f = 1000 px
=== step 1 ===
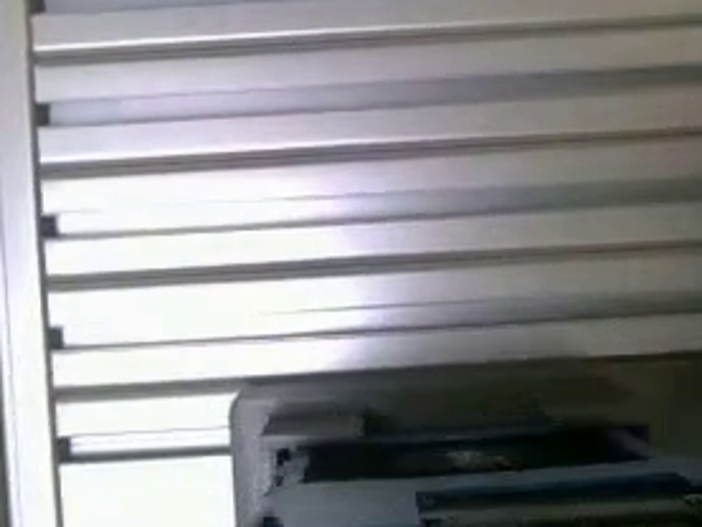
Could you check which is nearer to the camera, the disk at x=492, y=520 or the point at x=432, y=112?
the disk at x=492, y=520
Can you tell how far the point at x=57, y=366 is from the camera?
around 35.7 cm
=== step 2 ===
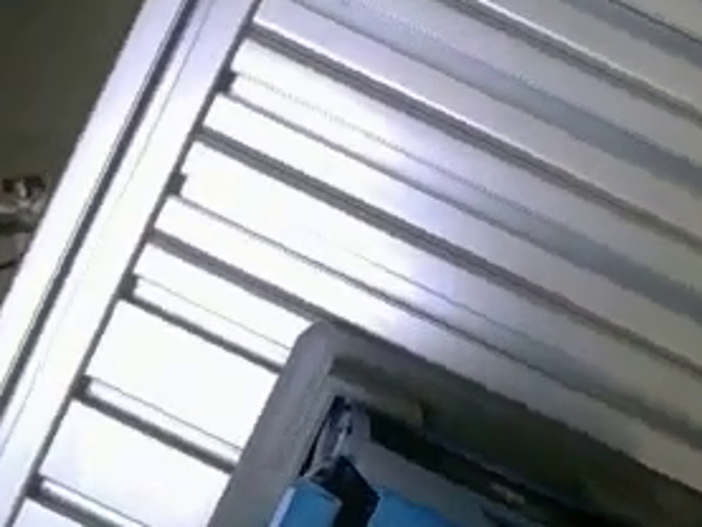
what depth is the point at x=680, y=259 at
around 34.2 cm
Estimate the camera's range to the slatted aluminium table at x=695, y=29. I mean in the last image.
around 34.1 cm
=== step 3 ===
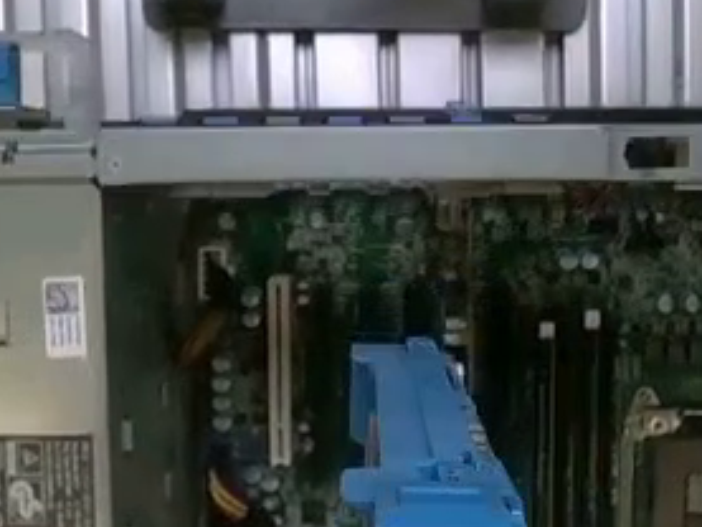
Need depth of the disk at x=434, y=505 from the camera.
around 14.0 cm
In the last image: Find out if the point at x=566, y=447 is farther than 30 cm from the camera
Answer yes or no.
yes
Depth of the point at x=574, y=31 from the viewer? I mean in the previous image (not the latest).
around 34.3 cm
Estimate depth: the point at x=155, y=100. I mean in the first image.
around 35.5 cm
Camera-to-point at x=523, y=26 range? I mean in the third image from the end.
around 35.0 cm
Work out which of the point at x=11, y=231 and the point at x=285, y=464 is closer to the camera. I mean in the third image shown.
the point at x=11, y=231
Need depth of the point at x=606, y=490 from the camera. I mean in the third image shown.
around 46.5 cm
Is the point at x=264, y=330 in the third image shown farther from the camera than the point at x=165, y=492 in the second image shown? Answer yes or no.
yes
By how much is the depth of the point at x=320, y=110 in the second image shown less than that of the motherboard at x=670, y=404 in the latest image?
11.7 cm
